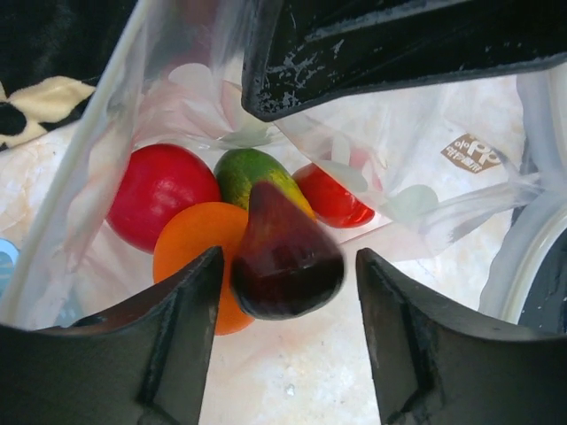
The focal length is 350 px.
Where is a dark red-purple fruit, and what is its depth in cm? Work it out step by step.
Location: (288, 266)
Endpoints: (275, 319), (303, 212)
Span in pixels = sqrt((303 - 275)**2 + (319 - 212)**2) = 111 px
Physical span ~ 3.9 cm
Distance from the camera = focal length * physical span / span in pixels = 350 * 3.9 / 111 = 12.3 cm
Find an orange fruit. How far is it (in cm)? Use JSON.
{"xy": [207, 225], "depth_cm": 18.1}
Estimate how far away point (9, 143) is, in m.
0.323
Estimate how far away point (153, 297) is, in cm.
9.3
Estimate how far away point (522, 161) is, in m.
0.378
